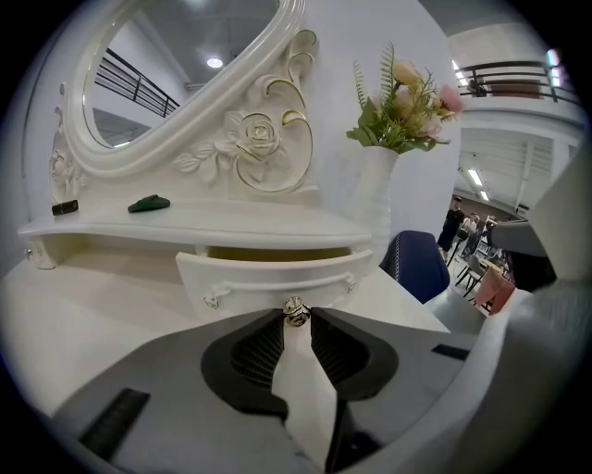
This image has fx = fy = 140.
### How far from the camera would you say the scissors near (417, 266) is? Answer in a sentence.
I don't see any scissors in this image.

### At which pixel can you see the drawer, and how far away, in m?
(245, 283), 0.101 metres

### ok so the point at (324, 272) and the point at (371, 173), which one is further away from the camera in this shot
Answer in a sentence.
The farther one is the point at (371, 173).

